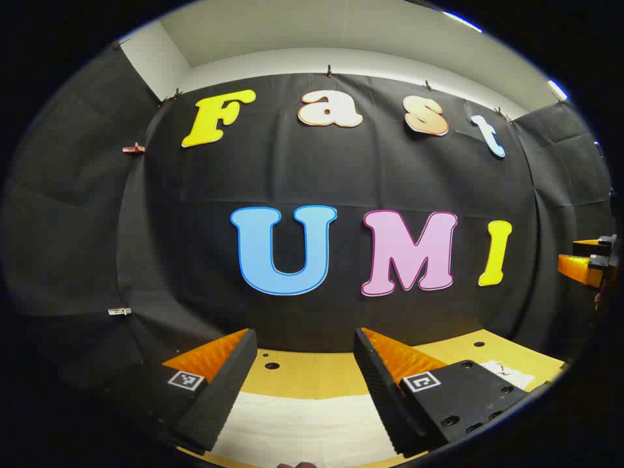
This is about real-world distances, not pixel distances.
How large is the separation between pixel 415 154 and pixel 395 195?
19.5 centimetres

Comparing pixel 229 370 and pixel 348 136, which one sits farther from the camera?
pixel 348 136

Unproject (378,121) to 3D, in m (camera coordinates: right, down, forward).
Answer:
(0.242, -0.458, 0.621)

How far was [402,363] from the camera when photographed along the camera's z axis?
0.079m

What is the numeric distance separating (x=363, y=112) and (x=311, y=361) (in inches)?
43.03

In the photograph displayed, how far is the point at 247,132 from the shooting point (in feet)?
2.063

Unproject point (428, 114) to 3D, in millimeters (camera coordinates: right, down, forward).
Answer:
(465, -540, 597)

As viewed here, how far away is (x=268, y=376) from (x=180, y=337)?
1.339 ft

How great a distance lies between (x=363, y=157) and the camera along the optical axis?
0.629 meters

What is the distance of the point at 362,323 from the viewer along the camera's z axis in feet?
2.161

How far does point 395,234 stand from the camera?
0.628 meters

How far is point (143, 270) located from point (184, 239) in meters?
0.256

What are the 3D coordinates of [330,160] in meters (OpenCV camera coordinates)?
(0.060, -0.269, 0.629)

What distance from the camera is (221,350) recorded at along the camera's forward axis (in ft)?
0.318

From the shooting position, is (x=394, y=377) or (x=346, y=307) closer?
(x=394, y=377)

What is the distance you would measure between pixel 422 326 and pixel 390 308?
7.63 inches

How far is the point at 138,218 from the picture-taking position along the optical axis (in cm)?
63.8

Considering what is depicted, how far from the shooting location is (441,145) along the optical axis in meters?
0.592

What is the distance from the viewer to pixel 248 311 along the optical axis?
67.2 centimetres

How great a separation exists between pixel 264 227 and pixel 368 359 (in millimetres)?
583
